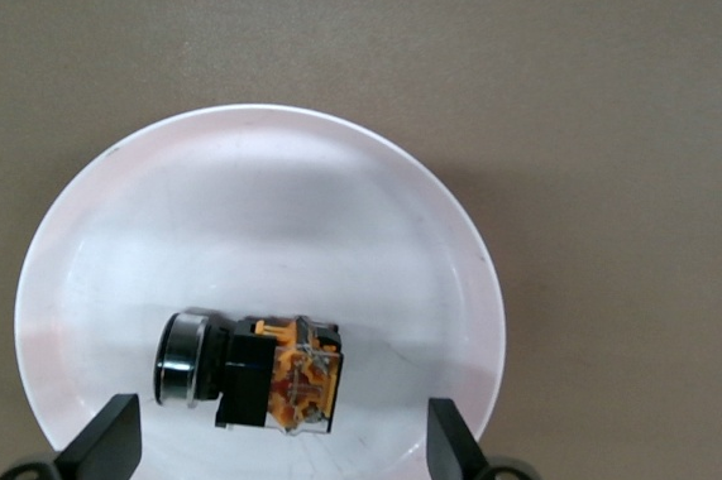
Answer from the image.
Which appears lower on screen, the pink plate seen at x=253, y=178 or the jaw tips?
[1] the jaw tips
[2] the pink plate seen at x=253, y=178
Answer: [1]
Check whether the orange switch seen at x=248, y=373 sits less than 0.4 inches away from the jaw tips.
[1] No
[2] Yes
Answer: [1]
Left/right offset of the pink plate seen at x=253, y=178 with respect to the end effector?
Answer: 1.4 centimeters left.
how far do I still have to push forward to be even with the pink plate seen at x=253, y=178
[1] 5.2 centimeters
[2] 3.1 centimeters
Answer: [2]
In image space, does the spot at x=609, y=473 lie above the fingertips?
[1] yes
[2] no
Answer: [2]
